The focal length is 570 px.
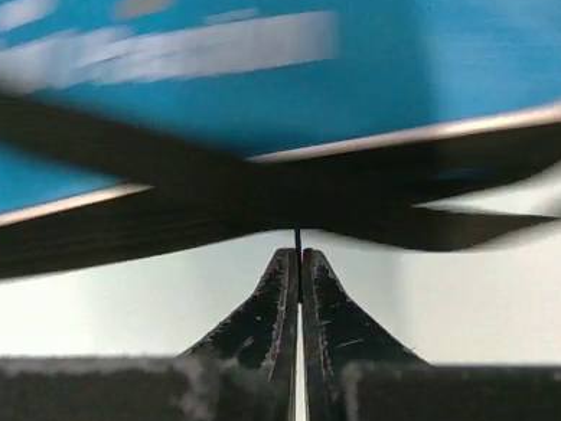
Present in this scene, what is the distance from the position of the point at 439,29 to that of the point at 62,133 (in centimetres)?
14.6

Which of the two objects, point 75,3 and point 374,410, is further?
point 75,3

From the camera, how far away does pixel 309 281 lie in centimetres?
11.7

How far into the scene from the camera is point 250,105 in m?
0.208

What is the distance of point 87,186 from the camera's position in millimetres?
220

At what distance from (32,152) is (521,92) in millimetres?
185

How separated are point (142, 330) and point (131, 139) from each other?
90 mm

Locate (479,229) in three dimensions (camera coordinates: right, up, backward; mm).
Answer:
(74, -7, -205)

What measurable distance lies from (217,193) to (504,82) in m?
0.110

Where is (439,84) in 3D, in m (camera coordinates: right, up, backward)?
(0.056, 0.044, -0.195)

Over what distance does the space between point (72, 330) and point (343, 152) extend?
156 mm

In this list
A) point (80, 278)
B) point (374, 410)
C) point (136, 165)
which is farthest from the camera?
point (80, 278)

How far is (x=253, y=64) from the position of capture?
21.0cm

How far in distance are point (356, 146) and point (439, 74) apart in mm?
39

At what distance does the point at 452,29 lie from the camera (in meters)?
0.196

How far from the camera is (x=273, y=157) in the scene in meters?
0.204

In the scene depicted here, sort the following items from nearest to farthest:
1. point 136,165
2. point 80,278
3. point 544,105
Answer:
point 544,105
point 136,165
point 80,278

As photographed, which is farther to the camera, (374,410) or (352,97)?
(352,97)

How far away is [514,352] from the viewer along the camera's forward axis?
0.684ft

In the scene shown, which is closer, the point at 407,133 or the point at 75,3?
the point at 407,133

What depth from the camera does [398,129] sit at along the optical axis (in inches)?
7.73

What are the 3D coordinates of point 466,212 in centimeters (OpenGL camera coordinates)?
(6.8, -0.1, -20.4)

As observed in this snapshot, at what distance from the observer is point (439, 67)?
19.6 centimetres
